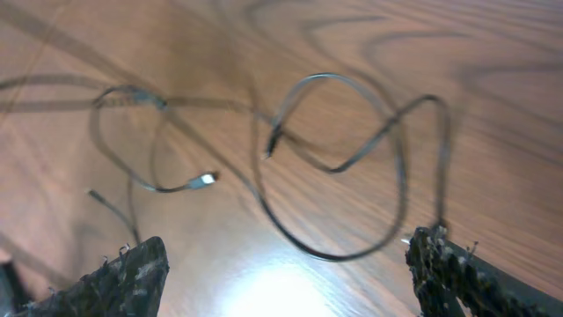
Query: ok so the surface at (308, 166) and the surface at (420, 202), which one is further away from the camera in this shot
Result: surface at (308, 166)
Query: How much further away from here is the surface at (137, 121) than the surface at (281, 273)? Use cm. Just the number.
Result: 17
Query: Quick one: depth of the surface at (230, 133)? Use cm. Just the number.
Result: 40
Query: What depth would a depth sensor at the camera report for the surface at (109, 185)? Use cm. Just the number.
Result: 49
Query: Camera-to-surface at (471, 210) range? Use cm. Just the number.
Result: 26
Query: How far is the surface at (471, 210) located from the surface at (109, 185)? Use cm. Just the number.
Result: 53
Query: The surface at (137, 121) from the surface at (308, 166), distance? Use cm. Just the number.
Result: 33
